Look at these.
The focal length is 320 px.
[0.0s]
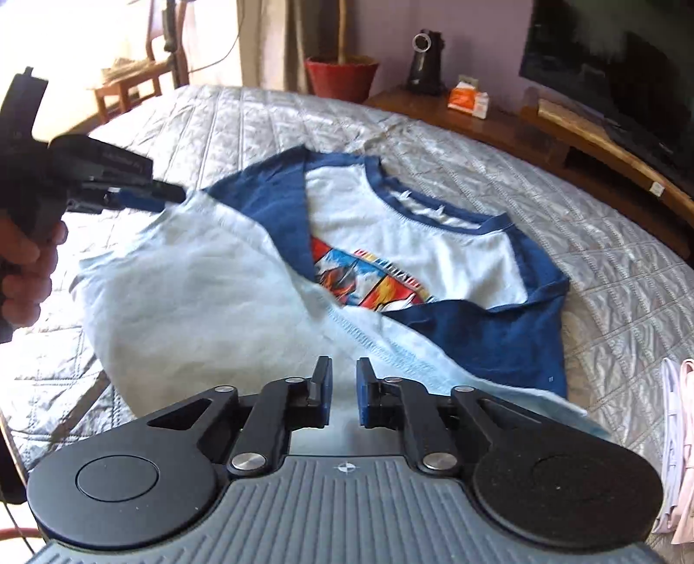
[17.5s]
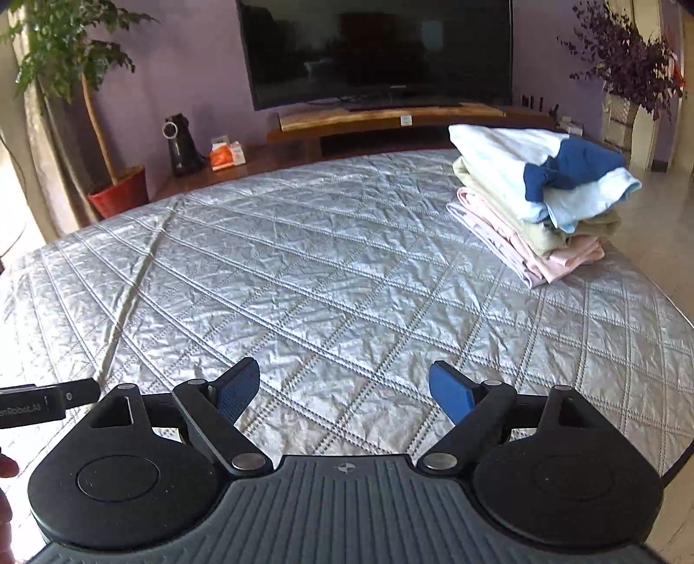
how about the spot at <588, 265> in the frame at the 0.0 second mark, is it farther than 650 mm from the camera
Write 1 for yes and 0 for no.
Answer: 0
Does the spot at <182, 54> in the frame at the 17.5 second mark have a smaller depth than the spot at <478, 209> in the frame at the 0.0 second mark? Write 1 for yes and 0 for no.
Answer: 0
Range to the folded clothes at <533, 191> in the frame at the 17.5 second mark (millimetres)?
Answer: about 223 mm
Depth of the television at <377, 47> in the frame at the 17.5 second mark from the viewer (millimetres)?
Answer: about 919 mm
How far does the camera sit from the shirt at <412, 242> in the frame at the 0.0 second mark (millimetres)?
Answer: about 283 mm
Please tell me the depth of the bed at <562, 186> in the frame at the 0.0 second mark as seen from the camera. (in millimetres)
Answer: about 376 mm
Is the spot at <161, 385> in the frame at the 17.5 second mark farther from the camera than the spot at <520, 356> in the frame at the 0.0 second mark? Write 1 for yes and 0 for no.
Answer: 1
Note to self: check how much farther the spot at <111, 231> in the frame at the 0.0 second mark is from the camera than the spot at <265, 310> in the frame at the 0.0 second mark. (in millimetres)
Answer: about 102 mm
